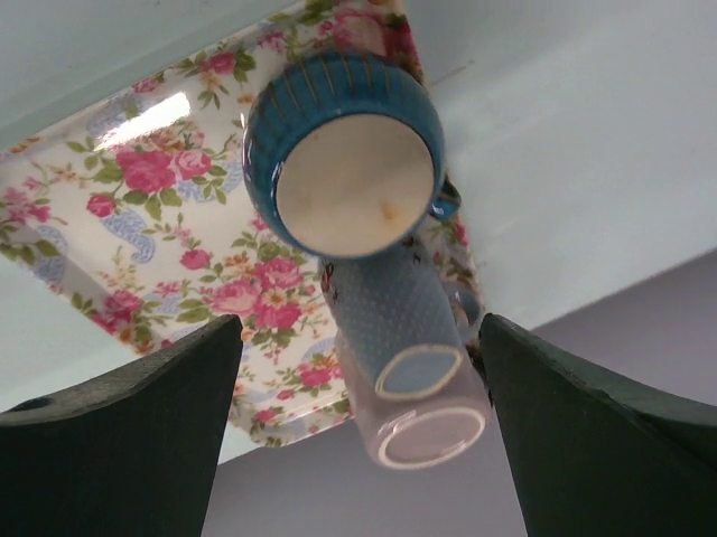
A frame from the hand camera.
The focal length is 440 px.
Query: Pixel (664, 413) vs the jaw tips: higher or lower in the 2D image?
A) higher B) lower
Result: B) lower
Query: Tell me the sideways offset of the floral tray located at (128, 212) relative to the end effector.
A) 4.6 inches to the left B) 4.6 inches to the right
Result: A) 4.6 inches to the left
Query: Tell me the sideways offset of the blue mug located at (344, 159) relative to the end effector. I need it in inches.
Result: 0.2 inches to the left
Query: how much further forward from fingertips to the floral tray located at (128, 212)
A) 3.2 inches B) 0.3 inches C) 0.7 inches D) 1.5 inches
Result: A) 3.2 inches
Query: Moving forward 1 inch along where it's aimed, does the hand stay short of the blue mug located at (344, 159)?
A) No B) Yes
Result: B) Yes
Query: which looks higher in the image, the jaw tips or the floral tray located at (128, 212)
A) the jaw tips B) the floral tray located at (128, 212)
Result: B) the floral tray located at (128, 212)
